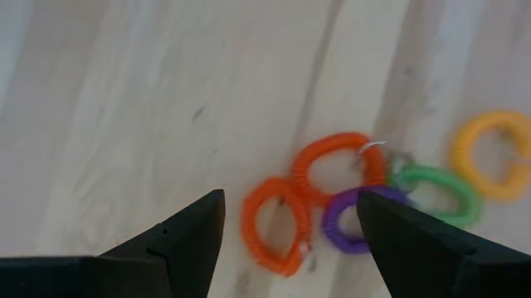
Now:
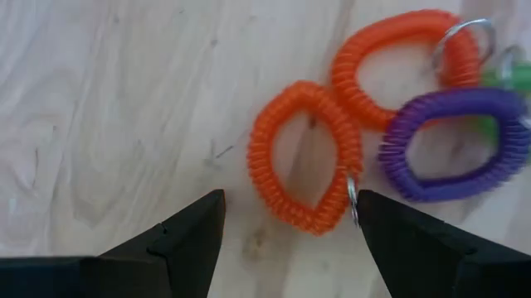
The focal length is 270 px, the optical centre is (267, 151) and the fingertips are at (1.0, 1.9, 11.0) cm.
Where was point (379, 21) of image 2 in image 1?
[321, 138]
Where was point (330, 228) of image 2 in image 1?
[294, 273]
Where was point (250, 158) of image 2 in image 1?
[241, 226]
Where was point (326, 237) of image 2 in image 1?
[291, 279]
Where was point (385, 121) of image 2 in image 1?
[325, 203]
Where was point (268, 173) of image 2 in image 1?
[252, 235]
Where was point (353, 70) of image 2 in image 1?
[304, 171]
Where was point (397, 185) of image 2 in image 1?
[334, 243]
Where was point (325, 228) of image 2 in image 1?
[291, 272]
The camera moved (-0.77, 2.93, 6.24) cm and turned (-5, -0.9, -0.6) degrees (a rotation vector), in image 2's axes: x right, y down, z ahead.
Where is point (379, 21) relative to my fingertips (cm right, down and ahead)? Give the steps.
Match in image 1: (321, 138)
Lens distortion: small
Without the rotation = (321, 138) rotated by (5, 0.9, 0.6) degrees = (326, 115)
Parallax in y = 115 - 21 = 94 px
Pixels from centre = 115 - 151 = -36 px
Depth = (focal length * move down - pixels from centre * move ahead) / parallax = (270 * 2.93 - (-36) * 6.24) / 94 = (791.1 - (-224.64)) / 94 = 1015.74 / 94 = 10.8 cm
Right of the camera ≈ 4.6 cm
Down from the camera ≈ -5.4 cm
From the fingertips = (right, down, depth) - fingertips = (4.6, -5.4, 10.8) - (1.0, 1.9, 11.0) = (3.6, -7.3, -0.2) cm
Would closing now pinch that exact spot? no
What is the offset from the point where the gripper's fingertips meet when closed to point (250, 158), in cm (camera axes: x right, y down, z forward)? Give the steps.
Match in image 1: (241, 226)
Lens distortion: small
Without the rotation = (241, 226) rotated by (5, 0.9, 0.6) degrees = (245, 201)
Parallax in y = 201 - 158 = 43 px
Pixels from centre = 201 - 151 = 50 px
Depth = (focal length * move down - pixels from centre * move ahead) / parallax = (270 * 2.93 - 50 * 6.24) / 43 = (791.1 - 312) / 43 = 479.1 / 43 = 11.1 cm
Right of the camera = (x - centre x) * depth / focal length = (250 - 267) * 11.1 / 270 = -0.7 cm
Down from the camera = (y - centre y) * depth / focal length = (158 - 151) * 11.1 / 270 = 0.3 cm
From the fingertips = (right, down, depth) - fingertips = (-0.7, 0.3, 11.1) - (1.0, 1.9, 11.0) = (-1.7, -1.6, 0.1) cm
Would closing now pinch that exact spot? maybe
